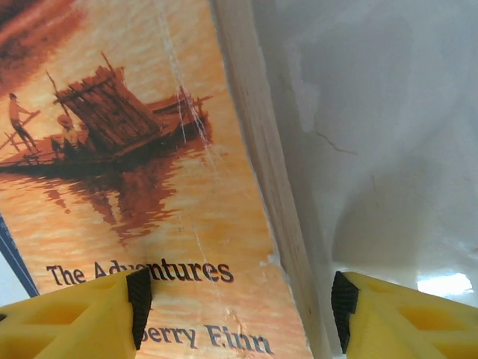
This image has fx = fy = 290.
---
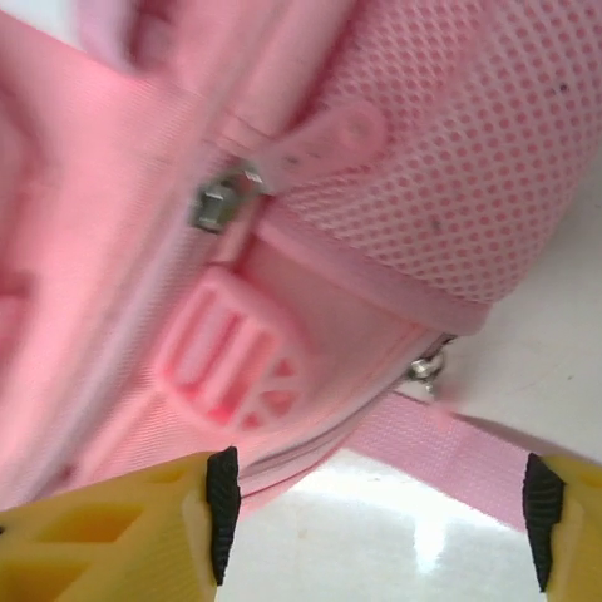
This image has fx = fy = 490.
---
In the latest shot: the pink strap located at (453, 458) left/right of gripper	Right
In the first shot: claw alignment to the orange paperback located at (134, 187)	3.1 cm to the left, 3.3 cm up
